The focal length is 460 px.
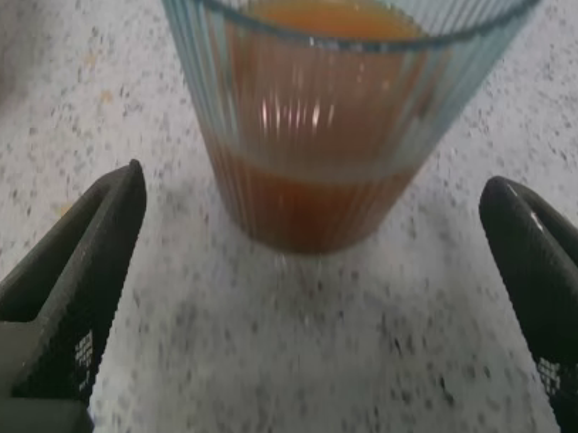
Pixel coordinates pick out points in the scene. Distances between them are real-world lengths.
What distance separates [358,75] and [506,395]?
0.122 metres

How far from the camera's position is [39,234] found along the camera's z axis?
16.2cm

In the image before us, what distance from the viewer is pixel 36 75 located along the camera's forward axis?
0.653 ft

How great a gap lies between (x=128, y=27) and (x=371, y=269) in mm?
157

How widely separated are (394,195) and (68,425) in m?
0.100

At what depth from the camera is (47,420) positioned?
6.0 cm

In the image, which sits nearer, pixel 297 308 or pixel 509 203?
pixel 509 203

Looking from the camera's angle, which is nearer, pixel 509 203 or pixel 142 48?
pixel 509 203

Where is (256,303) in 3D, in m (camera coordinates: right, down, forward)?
(-0.011, 0.029, 0.156)

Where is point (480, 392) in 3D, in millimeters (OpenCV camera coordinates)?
(61, 56, 149)

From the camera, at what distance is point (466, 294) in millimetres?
163

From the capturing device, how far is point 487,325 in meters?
0.159

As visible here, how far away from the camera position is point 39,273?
8.5cm

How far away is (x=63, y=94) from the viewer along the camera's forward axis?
7.70 inches

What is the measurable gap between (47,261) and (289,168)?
5.4 centimetres

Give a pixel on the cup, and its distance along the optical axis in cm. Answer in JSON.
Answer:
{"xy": [351, 88], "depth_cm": 7.9}

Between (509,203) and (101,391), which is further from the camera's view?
(101,391)

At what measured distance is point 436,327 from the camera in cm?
15.7
